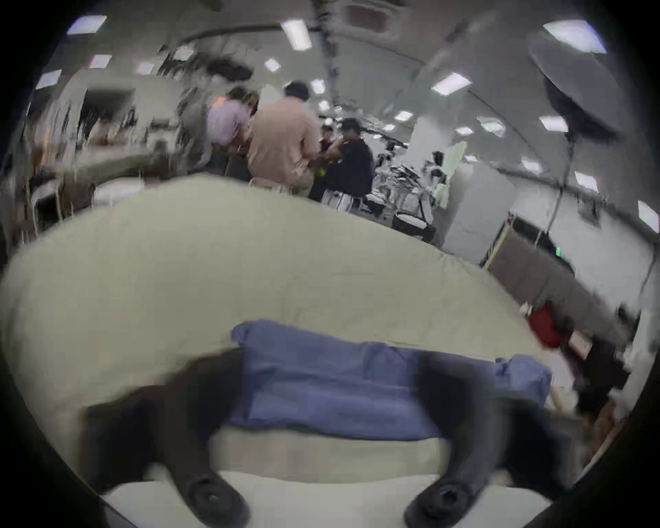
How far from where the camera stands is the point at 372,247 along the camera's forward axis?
671 mm

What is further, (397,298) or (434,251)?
(434,251)

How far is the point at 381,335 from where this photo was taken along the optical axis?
1.028ft

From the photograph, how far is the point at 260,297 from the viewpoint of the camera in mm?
298

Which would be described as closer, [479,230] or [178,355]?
[178,355]

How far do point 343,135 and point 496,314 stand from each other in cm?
184.6

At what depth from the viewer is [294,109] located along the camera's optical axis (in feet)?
3.559

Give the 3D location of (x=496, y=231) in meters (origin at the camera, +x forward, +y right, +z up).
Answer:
(2.658, 2.986, 0.594)

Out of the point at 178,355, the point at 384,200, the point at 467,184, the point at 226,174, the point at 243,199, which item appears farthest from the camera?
the point at 384,200

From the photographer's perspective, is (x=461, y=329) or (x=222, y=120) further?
(x=222, y=120)

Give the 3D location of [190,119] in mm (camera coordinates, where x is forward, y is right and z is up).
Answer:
(894, -998, 1038)

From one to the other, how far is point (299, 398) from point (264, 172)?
1.403 metres

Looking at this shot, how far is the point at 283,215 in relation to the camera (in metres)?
0.664

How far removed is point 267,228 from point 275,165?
91.0cm

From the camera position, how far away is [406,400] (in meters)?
0.171

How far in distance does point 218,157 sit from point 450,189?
3696 millimetres

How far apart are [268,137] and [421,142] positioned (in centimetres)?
546.0

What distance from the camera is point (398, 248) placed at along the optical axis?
769mm

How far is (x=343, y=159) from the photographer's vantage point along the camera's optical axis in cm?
169.4

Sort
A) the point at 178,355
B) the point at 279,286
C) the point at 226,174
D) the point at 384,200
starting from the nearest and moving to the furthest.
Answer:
the point at 178,355 → the point at 279,286 → the point at 226,174 → the point at 384,200

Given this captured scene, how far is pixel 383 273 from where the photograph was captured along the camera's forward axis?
1.719ft

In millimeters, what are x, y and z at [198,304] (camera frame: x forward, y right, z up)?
(234, -187, -56)

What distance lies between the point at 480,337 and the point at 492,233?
3.470 m
